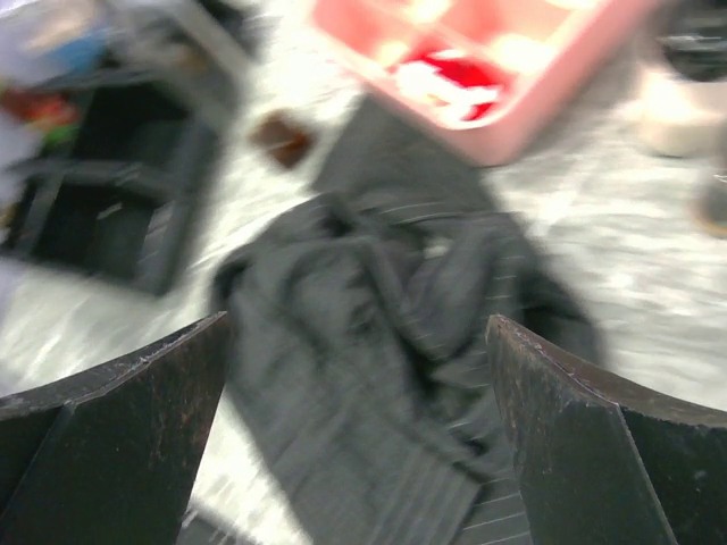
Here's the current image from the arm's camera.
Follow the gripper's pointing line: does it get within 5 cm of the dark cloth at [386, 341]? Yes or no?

no

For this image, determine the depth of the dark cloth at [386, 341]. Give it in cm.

27.6 cm or so.

